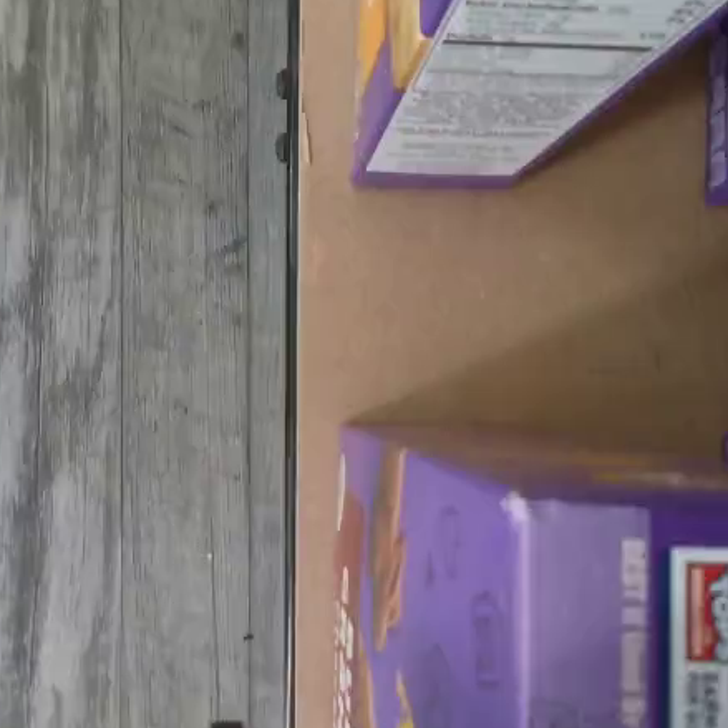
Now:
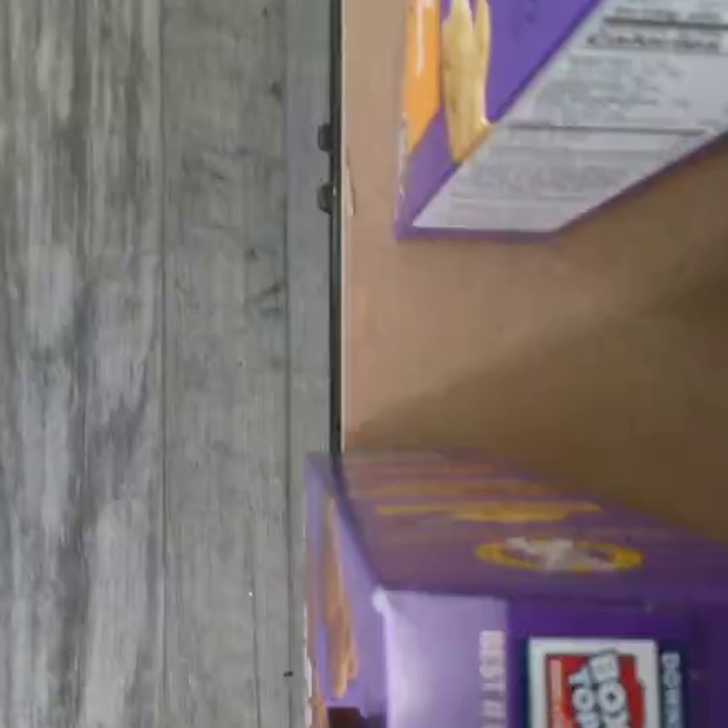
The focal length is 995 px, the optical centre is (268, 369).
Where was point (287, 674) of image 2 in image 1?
[247, 637]
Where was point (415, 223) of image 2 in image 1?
[368, 167]
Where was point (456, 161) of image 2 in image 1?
[399, 89]
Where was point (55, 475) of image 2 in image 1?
[10, 435]
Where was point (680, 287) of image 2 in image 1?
[644, 238]
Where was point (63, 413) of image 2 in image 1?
[18, 372]
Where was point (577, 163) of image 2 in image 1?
[524, 89]
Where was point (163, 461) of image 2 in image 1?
[121, 422]
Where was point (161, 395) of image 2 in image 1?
[119, 354]
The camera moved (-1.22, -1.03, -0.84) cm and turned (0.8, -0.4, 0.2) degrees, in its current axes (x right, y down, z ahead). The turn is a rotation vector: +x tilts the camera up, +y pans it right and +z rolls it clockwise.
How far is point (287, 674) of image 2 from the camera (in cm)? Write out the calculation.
Match in image 1: (247, 637)
Lens distortion: small
With the camera's turn undone = (247, 637) rotated by (-0.8, 0.4, -0.2) degrees = (255, 652)
Parallax in x = 255 − 287 = -32 px
Pixels from centre = 255 − 268 = -13 px
Depth = (focal length × move right − pixels from centre × move ahead) ÷ parallax = (995 × (-1.22) − (-13) × (-0.84)) ÷ (-32) = (-1213.9 − 10.92) ÷ (-32) = -1224.82 ÷ (-32) = 38.3 cm
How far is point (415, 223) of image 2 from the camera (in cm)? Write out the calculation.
Match in image 1: (368, 167)
Lens distortion: small
With the camera's turn undone = (368, 167) rotated by (-0.8, 0.4, -0.2) degrees = (374, 181)
Parallax in y = 181 − 223 = -42 px
Pixels from centre = 181 − 369 = -188 px
Depth = (focal length × move down − pixels from centre × move ahead) ÷ parallax = (995 × (-1.03) − (-188) × (-0.84)) ÷ (-42) = (-1024.85 − 157.92) ÷ (-42) = -1182.77 ÷ (-42) = 28.2 cm
